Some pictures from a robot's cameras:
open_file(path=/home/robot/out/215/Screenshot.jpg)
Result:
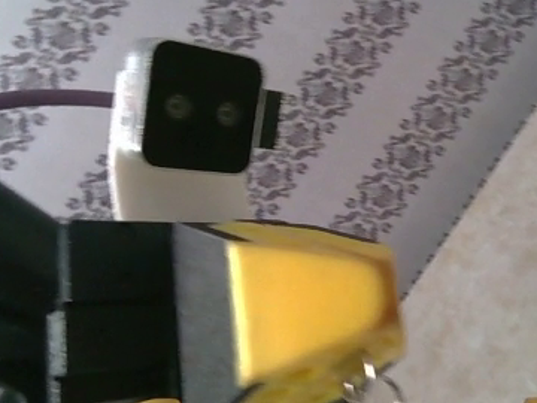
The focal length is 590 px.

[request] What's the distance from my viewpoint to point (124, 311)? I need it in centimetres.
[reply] 18.3 cm.
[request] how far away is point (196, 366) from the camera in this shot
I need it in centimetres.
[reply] 15.8 cm.
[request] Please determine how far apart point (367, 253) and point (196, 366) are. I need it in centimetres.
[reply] 5.4 cm.
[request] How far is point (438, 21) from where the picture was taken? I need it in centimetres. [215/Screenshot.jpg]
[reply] 70.7 cm.
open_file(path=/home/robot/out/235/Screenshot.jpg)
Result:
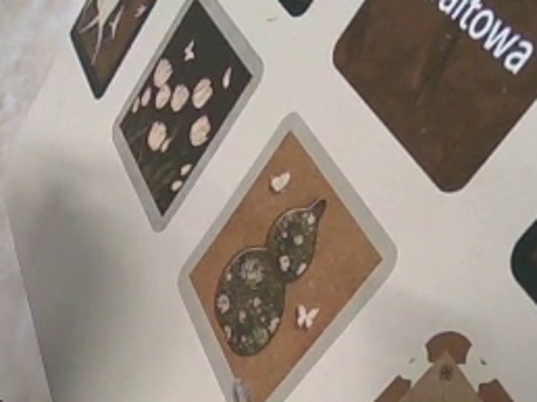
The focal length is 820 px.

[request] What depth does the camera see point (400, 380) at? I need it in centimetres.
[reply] 10.2 cm.
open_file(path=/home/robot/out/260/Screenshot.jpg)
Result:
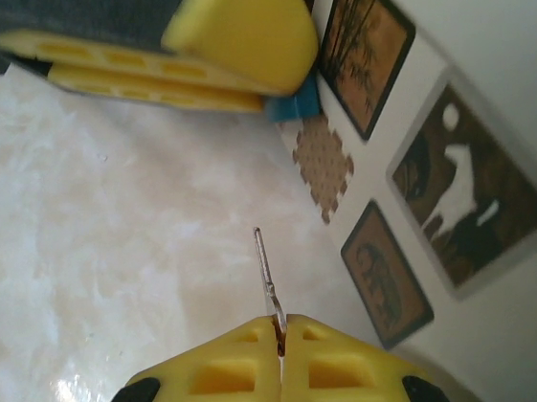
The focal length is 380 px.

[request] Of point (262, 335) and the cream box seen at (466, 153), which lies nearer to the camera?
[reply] The cream box seen at (466, 153).
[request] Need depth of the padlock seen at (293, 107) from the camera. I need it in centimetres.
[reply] 9.8 cm.
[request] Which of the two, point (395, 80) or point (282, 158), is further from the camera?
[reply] Point (282, 158).
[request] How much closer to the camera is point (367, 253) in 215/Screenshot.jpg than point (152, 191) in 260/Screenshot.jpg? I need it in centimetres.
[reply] 4.3 cm.
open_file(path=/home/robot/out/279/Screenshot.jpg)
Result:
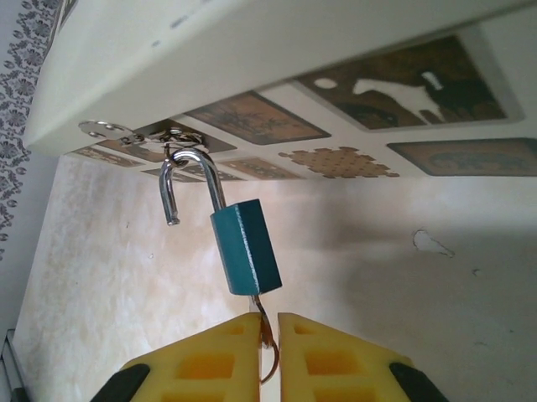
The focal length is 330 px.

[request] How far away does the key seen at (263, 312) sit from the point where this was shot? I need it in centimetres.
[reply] 9.2 cm.
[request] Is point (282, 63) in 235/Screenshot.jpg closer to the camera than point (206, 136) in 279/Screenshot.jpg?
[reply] Nope.
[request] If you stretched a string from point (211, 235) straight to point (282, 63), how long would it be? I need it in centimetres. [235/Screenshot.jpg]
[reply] 3.2 cm.
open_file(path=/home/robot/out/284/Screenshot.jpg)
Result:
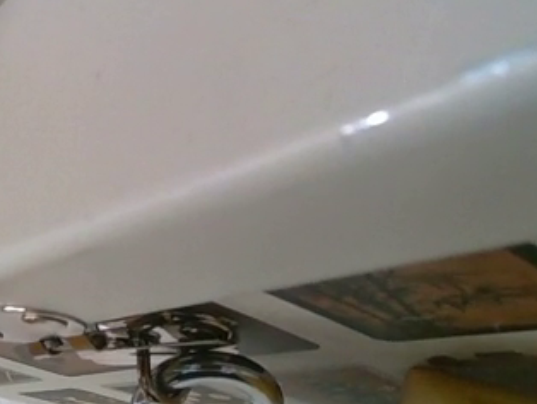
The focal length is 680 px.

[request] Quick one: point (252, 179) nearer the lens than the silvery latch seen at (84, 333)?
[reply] Yep.
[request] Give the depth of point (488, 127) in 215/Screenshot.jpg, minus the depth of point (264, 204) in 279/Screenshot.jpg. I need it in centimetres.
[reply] 58.0 cm.
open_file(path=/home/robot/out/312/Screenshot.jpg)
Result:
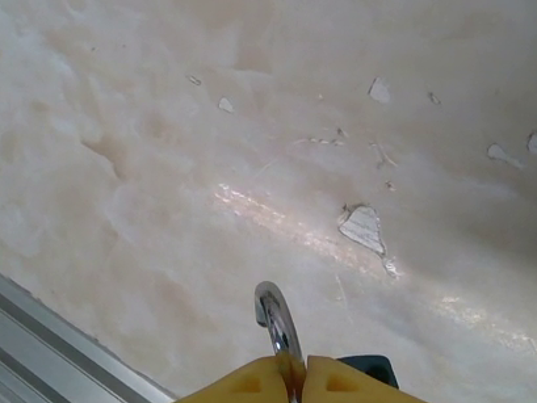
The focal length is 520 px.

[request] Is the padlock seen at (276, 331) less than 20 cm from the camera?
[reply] Yep.
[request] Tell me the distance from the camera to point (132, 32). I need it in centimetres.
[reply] 19.5 cm.
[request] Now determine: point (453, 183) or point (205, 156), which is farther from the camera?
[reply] Point (205, 156).
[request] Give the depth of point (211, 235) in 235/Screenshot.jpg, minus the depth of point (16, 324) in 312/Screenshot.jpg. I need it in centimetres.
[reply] -11.7 cm.
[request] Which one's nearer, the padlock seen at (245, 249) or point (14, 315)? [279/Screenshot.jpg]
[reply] The padlock seen at (245, 249).
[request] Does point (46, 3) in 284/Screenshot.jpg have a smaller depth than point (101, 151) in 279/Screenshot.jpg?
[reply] Yep.
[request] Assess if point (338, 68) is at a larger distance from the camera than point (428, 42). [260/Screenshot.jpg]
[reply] Yep.
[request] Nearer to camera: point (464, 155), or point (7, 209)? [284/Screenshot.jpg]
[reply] Point (464, 155).
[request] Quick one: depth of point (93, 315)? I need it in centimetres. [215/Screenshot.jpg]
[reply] 17.9 cm.
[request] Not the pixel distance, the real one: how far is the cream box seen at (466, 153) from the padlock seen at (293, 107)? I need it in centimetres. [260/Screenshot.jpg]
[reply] 4.9 cm.
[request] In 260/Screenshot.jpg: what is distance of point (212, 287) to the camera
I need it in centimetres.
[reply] 16.1 cm.
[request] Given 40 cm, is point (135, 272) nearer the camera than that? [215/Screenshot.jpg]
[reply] Yep.
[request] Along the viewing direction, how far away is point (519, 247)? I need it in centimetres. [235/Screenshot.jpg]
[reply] 9.5 cm.
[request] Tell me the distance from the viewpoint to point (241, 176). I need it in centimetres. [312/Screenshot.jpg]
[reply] 18.2 cm.
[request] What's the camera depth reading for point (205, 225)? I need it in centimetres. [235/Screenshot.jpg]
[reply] 14.6 cm.
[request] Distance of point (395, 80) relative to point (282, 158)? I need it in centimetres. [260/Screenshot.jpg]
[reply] 11.9 cm.
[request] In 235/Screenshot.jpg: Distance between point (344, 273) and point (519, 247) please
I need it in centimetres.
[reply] 2.8 cm.
